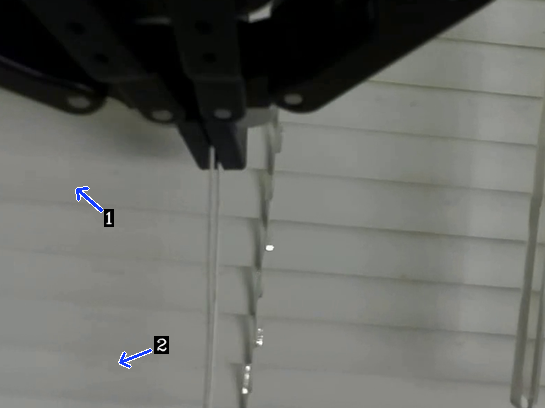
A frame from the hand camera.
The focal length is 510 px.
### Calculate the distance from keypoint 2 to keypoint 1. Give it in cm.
7.0 centimetres

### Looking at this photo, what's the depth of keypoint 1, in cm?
20.2 centimetres

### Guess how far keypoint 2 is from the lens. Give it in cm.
20.5 centimetres

